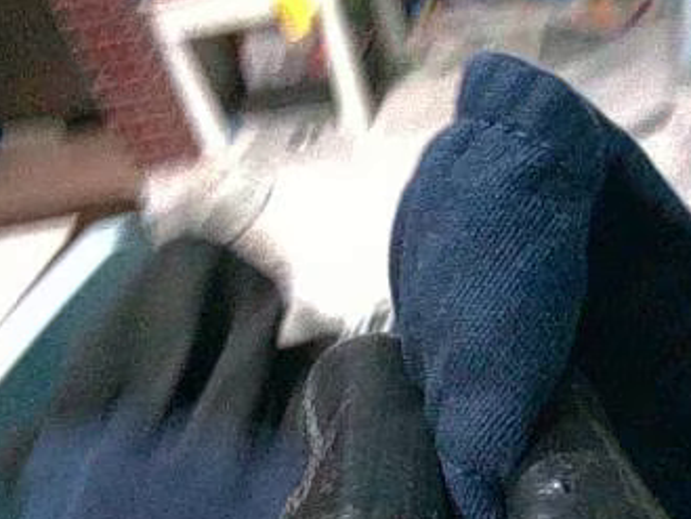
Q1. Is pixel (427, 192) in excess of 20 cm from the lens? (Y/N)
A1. N

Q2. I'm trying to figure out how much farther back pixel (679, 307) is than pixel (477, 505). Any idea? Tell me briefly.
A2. 3.9 cm.

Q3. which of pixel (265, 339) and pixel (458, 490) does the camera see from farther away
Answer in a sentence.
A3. The more distant is pixel (265, 339).

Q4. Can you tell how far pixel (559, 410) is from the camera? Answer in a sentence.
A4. The camera is 7.1 cm from pixel (559, 410).

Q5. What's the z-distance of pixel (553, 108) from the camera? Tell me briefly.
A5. About 8.1 cm from the camera.

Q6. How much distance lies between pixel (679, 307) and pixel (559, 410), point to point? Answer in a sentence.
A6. It's about 4.1 cm.

